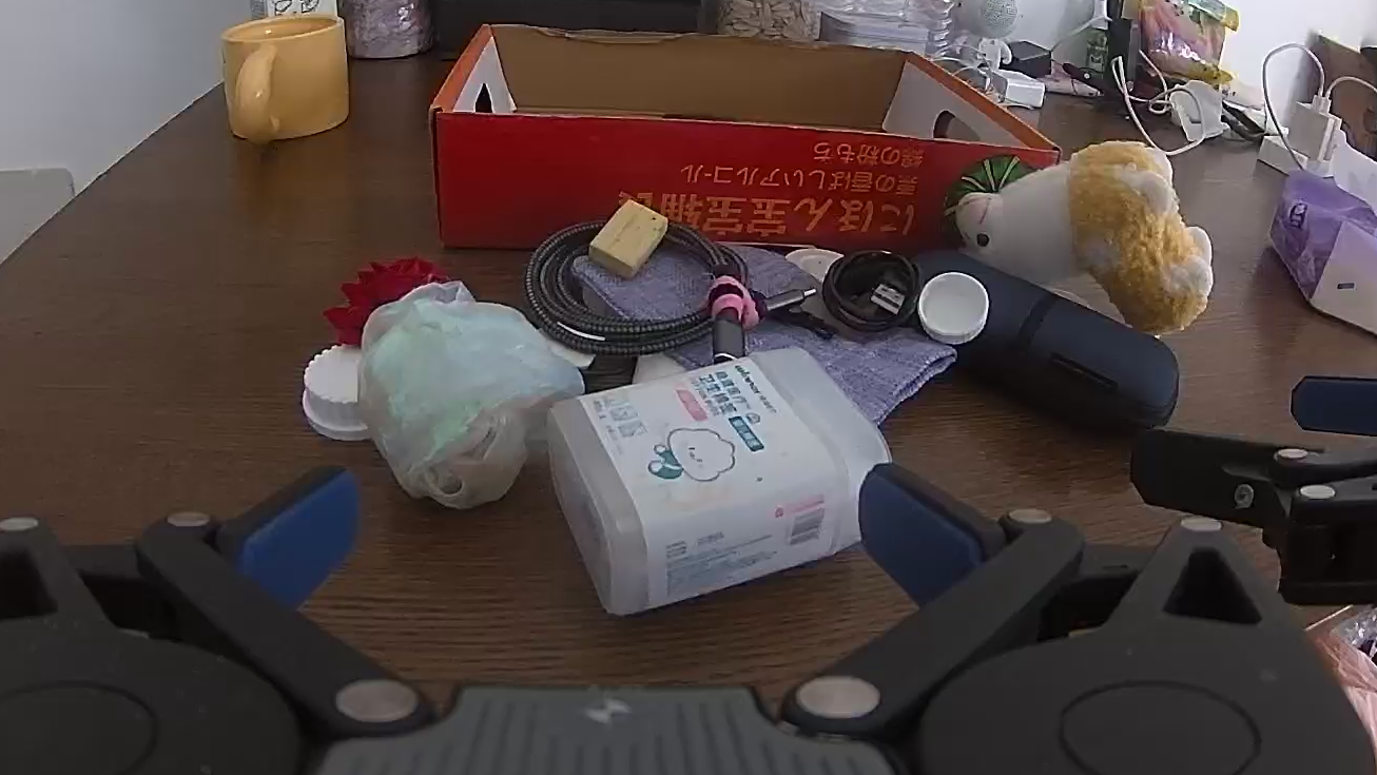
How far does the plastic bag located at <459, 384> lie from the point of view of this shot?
216 millimetres

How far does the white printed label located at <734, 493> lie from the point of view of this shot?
192 millimetres

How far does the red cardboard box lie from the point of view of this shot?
361 millimetres

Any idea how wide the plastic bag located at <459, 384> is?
60 millimetres

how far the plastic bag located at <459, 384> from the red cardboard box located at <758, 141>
206 millimetres

